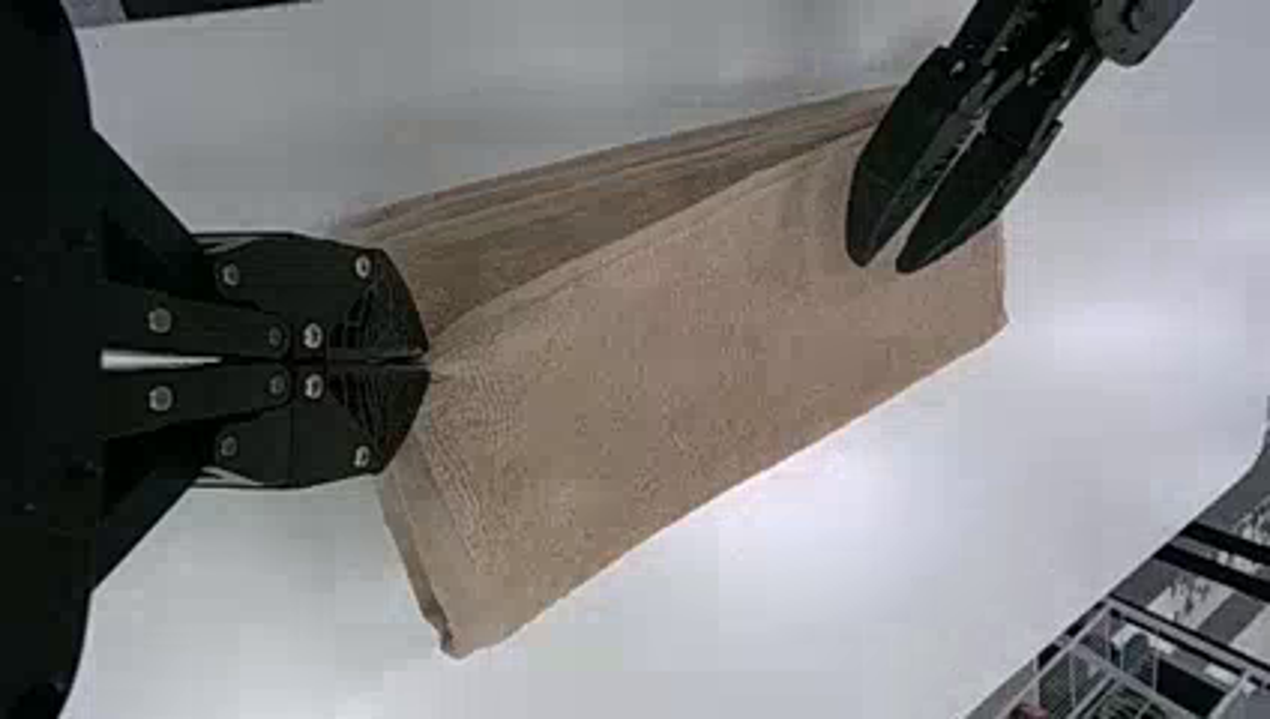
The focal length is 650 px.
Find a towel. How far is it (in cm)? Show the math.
Location: (675, 360)
Opposite edges: (554, 165), (748, 479)
Span in the image = √((748 - 554)² + (479 - 165)²) = 369 px
Actual span ≈ 19.0 cm
Distance from the camera = focal length · actual span / span in the image = 650 · 19.0 / 369 = 33.5 cm
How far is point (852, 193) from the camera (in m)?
0.317
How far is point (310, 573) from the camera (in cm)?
27.2
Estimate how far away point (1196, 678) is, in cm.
209.4
